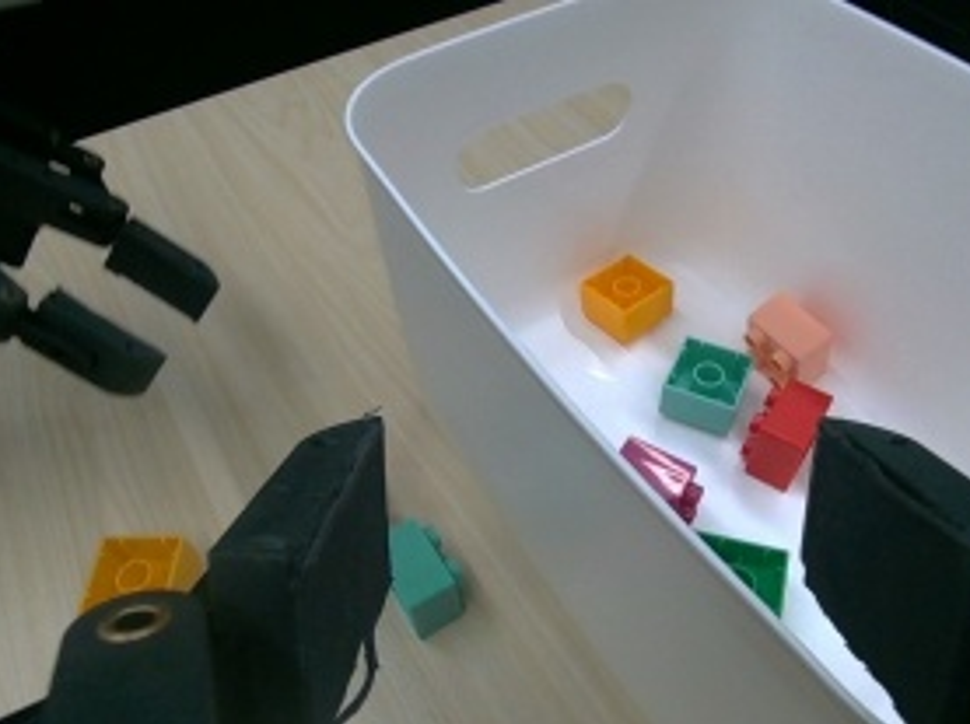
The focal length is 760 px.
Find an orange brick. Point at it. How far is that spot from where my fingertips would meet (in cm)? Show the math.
Where the fingertips would meet: pixel (590, 477), depth ≈ 11.2 cm
Orange brick: pixel (625, 295), depth ≈ 35.4 cm
Forward = object depth - fingertip depth = 35.4 - 11.2 = 24.2 cm
Right of the fingertips ≈ 3.6 cm
Down from the fingertips ≈ -6.7 cm
Straight-line distance = √(forward² + right² + down²) = √(24.2² + 3.6² + (-6.7)²) = 25.4 cm
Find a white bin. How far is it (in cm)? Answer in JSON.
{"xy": [915, 211], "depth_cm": 27.7}
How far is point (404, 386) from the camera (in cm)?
35.7
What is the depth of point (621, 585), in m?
0.20
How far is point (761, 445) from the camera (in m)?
0.30
